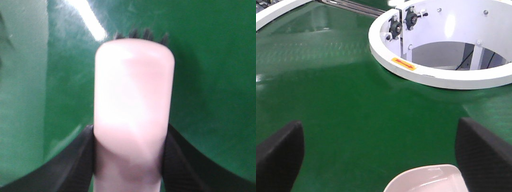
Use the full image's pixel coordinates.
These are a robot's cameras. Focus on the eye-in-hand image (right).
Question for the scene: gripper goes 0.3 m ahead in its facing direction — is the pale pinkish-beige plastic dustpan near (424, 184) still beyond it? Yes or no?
no
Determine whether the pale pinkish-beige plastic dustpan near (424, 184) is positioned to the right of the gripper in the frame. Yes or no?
yes
